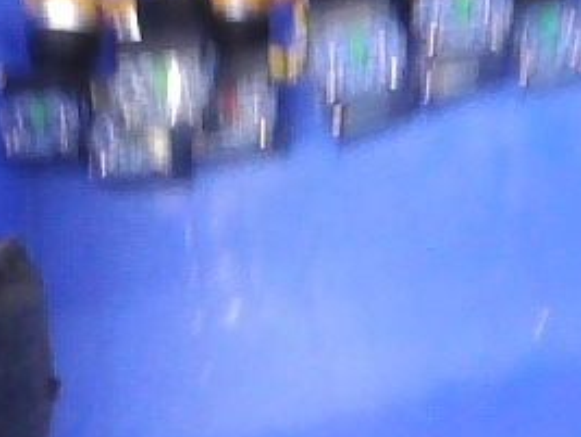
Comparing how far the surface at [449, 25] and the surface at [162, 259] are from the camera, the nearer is the surface at [449, 25].
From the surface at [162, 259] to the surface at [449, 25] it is 15.1 centimeters.
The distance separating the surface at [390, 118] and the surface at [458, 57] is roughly 4.3 centimeters.
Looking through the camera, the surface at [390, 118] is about 41.5 centimeters away.
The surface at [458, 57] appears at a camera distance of 38.4 centimeters.
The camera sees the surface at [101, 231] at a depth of 44.8 centimeters.
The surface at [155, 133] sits 41.9 centimeters from the camera.
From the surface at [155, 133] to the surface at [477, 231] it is 13.0 centimeters.
